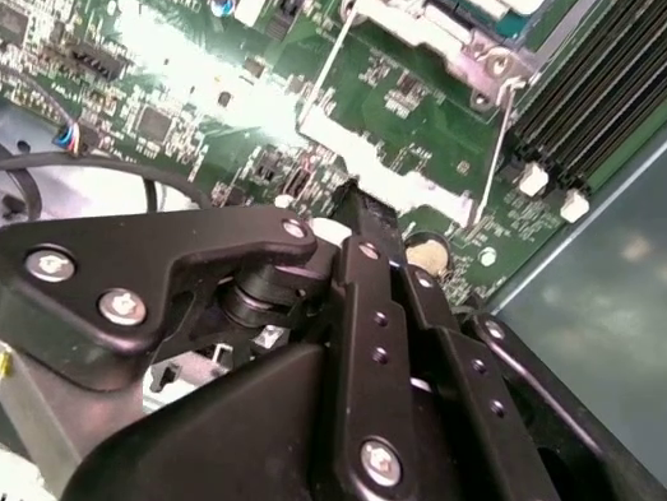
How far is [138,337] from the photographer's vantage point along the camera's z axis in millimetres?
69

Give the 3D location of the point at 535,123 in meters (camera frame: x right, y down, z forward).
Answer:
(0.074, -0.047, 0.187)

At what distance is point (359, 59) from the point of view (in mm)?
181

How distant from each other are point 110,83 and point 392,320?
0.494 ft

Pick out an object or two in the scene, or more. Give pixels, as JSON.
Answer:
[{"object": "thin wire lever", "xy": [499, 144]}]

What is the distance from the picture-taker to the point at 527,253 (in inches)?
8.69

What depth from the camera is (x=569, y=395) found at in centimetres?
11.2

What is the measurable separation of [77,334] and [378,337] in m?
0.050

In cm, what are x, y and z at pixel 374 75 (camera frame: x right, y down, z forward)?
(1.5, -6.3, 18.3)

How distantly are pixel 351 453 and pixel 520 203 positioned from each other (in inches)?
6.65

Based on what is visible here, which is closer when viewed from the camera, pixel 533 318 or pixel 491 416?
pixel 491 416

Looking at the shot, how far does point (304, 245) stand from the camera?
0.117 m

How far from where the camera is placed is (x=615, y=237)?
0.618 ft

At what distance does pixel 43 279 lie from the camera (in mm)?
69

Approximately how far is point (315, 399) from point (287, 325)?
3.9 centimetres

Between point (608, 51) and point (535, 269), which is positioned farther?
point (535, 269)

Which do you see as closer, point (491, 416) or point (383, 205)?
point (491, 416)

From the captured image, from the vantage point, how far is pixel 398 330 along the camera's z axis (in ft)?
0.321
